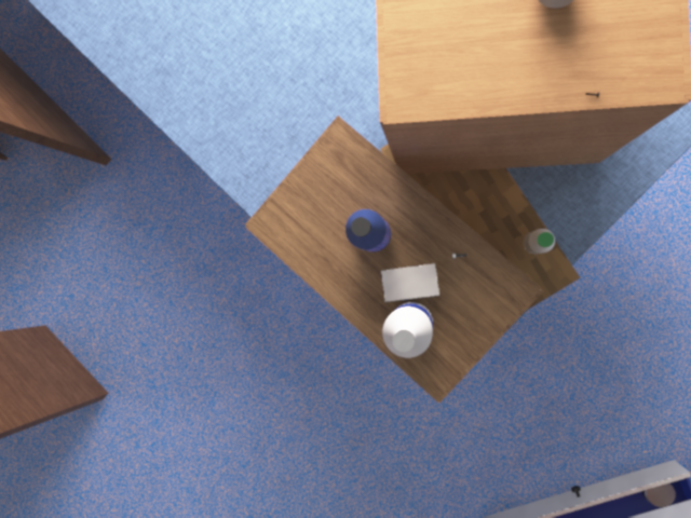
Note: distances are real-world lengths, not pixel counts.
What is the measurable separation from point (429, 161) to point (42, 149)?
5.189 feet

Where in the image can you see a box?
[410, 283]

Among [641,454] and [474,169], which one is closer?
[474,169]

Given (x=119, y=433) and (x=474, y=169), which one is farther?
(x=119, y=433)

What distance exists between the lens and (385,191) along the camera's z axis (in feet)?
3.84

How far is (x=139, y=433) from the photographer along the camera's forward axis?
7.025 ft

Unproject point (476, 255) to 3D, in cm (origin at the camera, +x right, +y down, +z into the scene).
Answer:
(23.6, -0.7, 114.4)

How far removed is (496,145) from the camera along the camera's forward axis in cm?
112.9

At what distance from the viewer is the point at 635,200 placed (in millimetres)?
1350

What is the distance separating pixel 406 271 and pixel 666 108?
47.2 centimetres

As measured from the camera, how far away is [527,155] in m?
1.25

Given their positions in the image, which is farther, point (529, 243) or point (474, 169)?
point (474, 169)

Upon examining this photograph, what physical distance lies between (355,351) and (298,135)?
83.8 centimetres

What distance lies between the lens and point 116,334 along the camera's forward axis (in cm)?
216.1

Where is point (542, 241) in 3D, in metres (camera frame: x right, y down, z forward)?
(0.382, -0.035, 1.235)

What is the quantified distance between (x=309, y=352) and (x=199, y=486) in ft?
1.95

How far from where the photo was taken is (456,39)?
927 mm

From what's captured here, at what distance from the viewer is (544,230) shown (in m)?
1.27

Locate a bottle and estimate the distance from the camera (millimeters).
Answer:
(539, 241), 1236 millimeters
